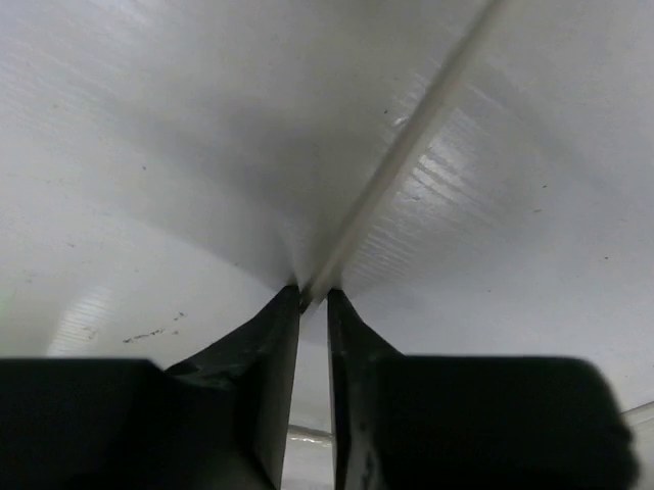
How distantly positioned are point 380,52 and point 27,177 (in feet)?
0.328

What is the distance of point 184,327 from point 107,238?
55 mm

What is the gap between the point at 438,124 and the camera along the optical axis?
0.324 ft

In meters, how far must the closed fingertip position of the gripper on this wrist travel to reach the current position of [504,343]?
0.096

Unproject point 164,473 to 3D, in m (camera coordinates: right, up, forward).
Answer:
(-0.016, -0.023, 0.040)

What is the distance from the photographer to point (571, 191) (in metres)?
0.115

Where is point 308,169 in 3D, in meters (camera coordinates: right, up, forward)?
(-0.005, 0.021, 0.109)

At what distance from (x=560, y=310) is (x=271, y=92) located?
0.467 feet

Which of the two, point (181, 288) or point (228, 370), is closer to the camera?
point (228, 370)

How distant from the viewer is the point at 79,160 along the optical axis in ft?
0.347

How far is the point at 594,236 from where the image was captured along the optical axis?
12.9cm

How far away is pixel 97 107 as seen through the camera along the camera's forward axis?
9.5 centimetres

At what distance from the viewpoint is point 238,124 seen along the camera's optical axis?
0.098 meters

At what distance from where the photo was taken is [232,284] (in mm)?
147

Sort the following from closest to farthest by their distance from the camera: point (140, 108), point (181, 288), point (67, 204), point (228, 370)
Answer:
1. point (228, 370)
2. point (140, 108)
3. point (67, 204)
4. point (181, 288)

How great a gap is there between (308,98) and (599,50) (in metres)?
0.064

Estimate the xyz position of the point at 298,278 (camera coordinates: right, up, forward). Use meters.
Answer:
(-0.010, -0.011, 0.144)

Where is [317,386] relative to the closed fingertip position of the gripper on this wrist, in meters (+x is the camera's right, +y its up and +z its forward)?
(0.001, -0.057, 0.064)

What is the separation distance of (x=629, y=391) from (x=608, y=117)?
0.198m

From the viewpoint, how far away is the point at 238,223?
4.87 inches

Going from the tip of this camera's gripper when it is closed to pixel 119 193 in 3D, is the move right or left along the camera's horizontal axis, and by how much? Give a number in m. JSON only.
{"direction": "left", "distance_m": 0.053}

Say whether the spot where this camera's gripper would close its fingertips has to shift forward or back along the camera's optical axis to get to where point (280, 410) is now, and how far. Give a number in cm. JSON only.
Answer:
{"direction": "back", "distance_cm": 4.7}

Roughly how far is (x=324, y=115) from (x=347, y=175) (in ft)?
0.062

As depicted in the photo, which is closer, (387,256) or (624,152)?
(624,152)

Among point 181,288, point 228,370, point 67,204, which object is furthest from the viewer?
point 181,288

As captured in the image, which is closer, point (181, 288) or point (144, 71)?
point (144, 71)

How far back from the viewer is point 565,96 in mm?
94
